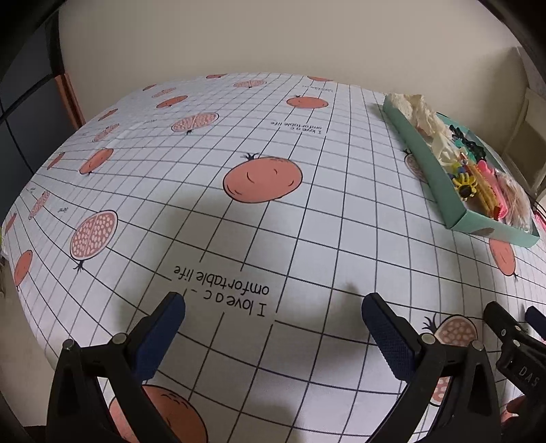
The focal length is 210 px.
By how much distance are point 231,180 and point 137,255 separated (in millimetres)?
103

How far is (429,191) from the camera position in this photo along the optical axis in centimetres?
17.4

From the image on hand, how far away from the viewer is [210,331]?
4.26 inches

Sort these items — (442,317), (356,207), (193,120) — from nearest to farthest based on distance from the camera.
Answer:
(442,317)
(356,207)
(193,120)

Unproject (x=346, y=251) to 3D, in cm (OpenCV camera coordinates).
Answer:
(5.1, 1.2, 13.7)

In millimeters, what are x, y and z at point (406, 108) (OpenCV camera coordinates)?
(197, -185, 219)

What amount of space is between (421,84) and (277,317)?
631 millimetres

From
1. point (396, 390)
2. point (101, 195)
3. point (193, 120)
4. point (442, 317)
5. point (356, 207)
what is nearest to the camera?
point (396, 390)

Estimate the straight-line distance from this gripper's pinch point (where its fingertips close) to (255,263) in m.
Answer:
0.020

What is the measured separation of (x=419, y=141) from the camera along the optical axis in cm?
19.1

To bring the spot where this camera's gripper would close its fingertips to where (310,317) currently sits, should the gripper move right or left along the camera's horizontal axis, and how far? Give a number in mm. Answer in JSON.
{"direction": "right", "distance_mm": 22}

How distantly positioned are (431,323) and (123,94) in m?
1.108

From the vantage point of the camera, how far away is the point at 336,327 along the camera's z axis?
0.108 m

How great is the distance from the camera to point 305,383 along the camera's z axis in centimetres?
9.0

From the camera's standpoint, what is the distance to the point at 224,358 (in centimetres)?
9.9

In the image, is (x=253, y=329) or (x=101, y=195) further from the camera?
(x=101, y=195)

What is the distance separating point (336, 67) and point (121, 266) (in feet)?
1.936

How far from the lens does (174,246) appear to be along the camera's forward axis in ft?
0.465

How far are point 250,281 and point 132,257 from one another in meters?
0.096

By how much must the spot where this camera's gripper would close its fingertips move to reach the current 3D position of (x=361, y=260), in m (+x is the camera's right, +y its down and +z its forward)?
(0.061, -0.017, 0.002)

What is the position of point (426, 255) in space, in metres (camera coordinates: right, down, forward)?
(0.121, 0.017, 0.132)

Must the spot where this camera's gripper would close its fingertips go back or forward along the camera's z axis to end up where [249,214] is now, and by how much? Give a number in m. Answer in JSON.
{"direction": "forward", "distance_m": 0.027}

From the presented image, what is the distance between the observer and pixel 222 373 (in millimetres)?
94

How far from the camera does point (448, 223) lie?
0.470 ft

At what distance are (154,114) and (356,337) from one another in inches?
17.98

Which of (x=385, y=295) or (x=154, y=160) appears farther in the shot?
(x=154, y=160)

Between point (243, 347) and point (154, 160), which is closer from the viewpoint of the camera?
point (243, 347)
